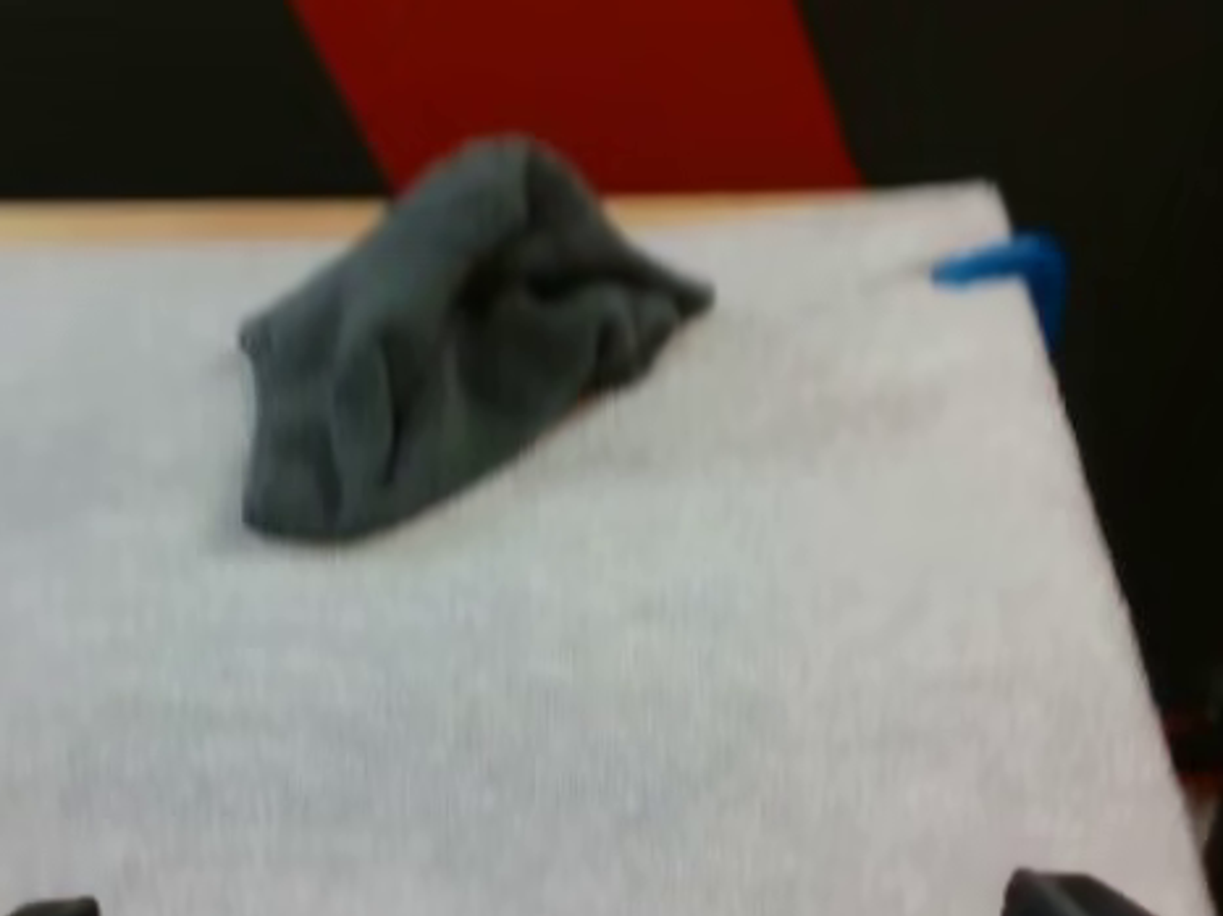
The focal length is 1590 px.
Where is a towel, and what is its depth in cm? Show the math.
Location: (494, 303)
Edges: (245, 510), (605, 216)
Size in pixels = √((605 − 245)² + (510 − 216)²) = 465 px
Real size ≈ 17.3 cm
Depth = focal length × real size ÷ size in pixels = 1590 × 17.3 ÷ 465 = 59.2 cm
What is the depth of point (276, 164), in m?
0.91
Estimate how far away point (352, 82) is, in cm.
87.3
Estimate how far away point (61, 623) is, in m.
0.54
